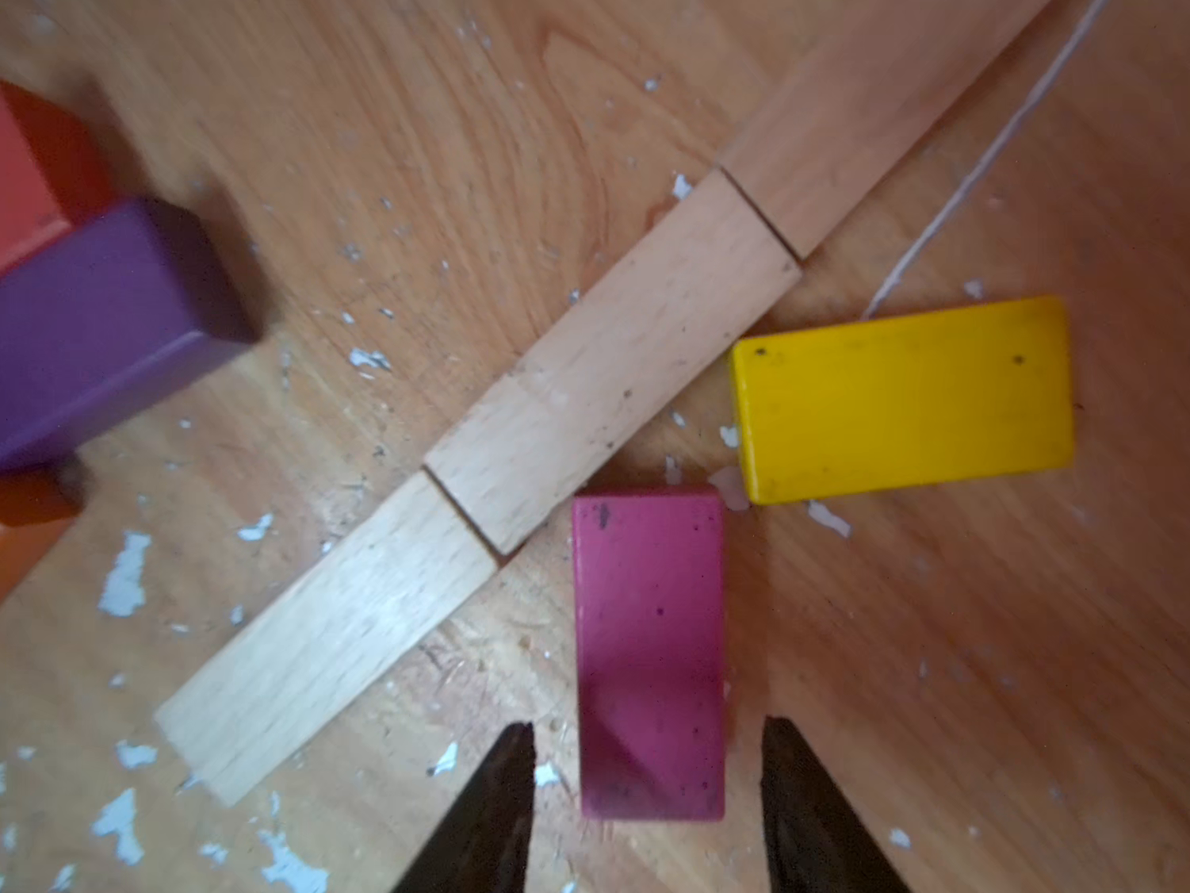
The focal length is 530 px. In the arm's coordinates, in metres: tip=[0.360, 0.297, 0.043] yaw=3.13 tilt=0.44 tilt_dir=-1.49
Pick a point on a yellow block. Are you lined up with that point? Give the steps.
Yellow block: at (902, 401)
Where the gripper would land: (655, 727)
Offset right in the picture ~ 0.045 m
Offset up in the picture ~ 0.060 m
Picture right, in the arm's axes = (cos(yaw), sin(yaw)) = (cos(3.13), sin(3.13)) = (-1.000, 0.012)
Picture up, in the arm's axes = (-sin(yaw), cos(yaw)) = (-0.012, -1.000)
Move = offset right * picture right + offset up * picture up = 0.045 * (-1.000, 0.012) + 0.060 * (-0.012, -1.000) = (-0.046, -0.059) m
Target = tip + move = (0.360, 0.297) + (-0.046, -0.059) = (0.314, 0.238) m
Length of the move = sqrt((-0.046)**2 + (-0.059)**2) = 0.075 m
Lined up (within 0.02 m)? 0.075 >= 0.02, so no
